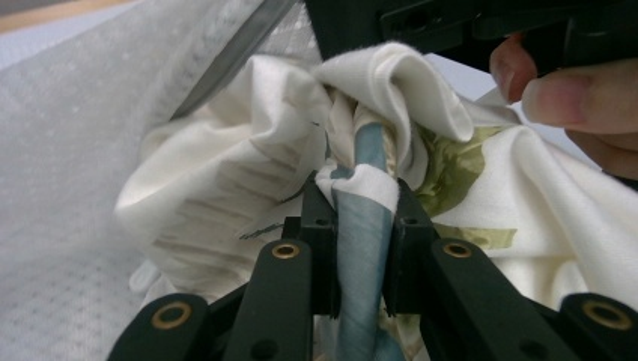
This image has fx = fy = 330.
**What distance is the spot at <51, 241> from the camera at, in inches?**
6.3 in

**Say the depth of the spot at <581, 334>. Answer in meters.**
0.053 m

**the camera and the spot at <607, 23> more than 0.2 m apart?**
No

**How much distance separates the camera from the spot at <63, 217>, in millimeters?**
169 mm

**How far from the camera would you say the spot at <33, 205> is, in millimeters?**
172 mm

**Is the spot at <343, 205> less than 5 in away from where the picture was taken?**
Yes

